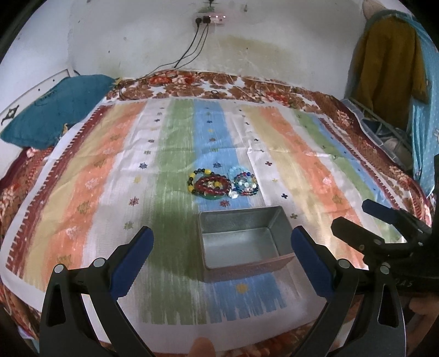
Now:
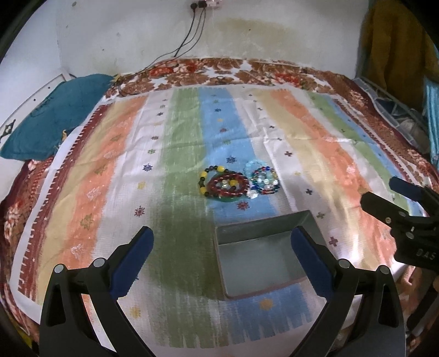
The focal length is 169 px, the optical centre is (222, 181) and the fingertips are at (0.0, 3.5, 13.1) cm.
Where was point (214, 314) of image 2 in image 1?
[194, 293]
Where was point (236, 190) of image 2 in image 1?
[219, 190]
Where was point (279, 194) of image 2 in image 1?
[257, 196]
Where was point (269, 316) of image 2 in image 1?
[244, 299]
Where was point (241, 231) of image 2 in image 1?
[221, 221]
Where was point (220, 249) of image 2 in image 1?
[204, 236]
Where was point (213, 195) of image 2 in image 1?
[199, 193]
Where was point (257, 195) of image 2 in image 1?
[237, 195]
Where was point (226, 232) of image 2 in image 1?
[208, 220]
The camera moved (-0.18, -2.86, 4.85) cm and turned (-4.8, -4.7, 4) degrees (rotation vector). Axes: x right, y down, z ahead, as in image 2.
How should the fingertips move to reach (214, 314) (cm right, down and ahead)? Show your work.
In image 1: (194, 293)
Lens distortion: too large to triangulate
Depth ~ 17.5 cm
Right of the camera ~ -1.1 cm
Down from the camera ~ 17.8 cm
Offset = (right, down, depth) - fingertips = (-1.1, 17.8, 17.5) - (0.0, 3.5, 13.1) = (-1.1, 14.3, 4.4) cm
Between the fingers? no
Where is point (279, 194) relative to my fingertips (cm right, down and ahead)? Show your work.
In image 1: (257, 196)
Lens distortion: small
Without the rotation = (257, 196) rotated by (4.8, 4.7, -4) degrees = (272, 179)
Disparity in y = 179 - 194 = -15 px
Pixels from centre = 179 - 181 = -2 px
Depth = (focal length * move down - pixels from centre * move ahead) / disparity = (169 * (-2.86) - (-2) * 4.85) / (-15) = (-483.34 - (-9.7)) / (-15) = -473.64 / (-15) = 31.6 cm
Right of the camera ~ 11.2 cm
Down from the camera ~ 2.5 cm
Offset = (right, down, depth) - fingertips = (11.2, 2.5, 31.6) - (0.0, 3.5, 13.1) = (11.2, -1.0, 18.5) cm
Between the fingers? no
